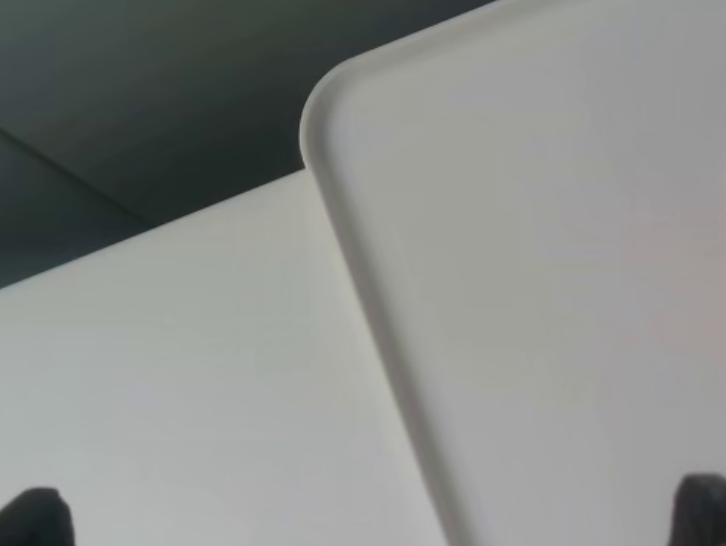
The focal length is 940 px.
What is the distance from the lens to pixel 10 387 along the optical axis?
40.6cm

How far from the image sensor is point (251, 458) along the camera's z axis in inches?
15.44

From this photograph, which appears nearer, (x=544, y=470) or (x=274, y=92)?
(x=544, y=470)

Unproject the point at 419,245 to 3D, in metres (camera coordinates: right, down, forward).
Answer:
(0.024, -0.012, 0.398)

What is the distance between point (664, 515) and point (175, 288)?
0.220m

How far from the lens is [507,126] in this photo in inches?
15.84

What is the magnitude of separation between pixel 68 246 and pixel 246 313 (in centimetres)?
38.0

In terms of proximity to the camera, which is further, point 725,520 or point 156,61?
point 156,61

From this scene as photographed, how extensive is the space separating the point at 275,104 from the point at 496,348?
31.7 centimetres

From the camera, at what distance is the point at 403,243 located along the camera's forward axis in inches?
15.70

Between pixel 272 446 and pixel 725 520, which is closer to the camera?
pixel 725 520

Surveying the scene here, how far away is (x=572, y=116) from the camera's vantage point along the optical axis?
400 millimetres

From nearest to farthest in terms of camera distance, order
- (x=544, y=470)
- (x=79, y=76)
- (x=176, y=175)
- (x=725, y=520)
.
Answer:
(x=725, y=520) < (x=544, y=470) < (x=79, y=76) < (x=176, y=175)

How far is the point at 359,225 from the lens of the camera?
1.317ft

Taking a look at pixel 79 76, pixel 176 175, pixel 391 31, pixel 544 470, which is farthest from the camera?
pixel 176 175

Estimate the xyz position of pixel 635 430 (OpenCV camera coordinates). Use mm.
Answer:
(108, 63, 379)

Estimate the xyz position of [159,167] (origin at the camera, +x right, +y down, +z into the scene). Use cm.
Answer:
(-14.6, -7.6, 67.2)

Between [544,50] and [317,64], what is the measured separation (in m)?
0.236

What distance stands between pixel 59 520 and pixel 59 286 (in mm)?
327

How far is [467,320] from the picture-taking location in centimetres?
39.2

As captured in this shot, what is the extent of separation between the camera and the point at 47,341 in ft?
1.340

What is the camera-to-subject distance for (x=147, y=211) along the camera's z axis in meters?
0.738

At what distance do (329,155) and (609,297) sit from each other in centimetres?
13.1
